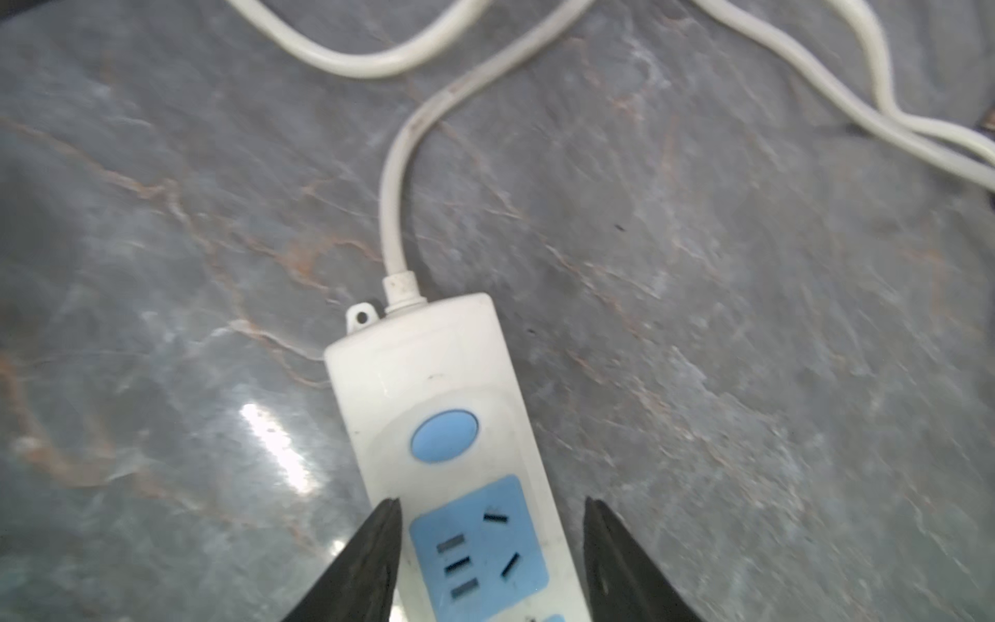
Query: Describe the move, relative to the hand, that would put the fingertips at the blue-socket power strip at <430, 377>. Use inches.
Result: left 0.6; up 1.2; forward 0.6
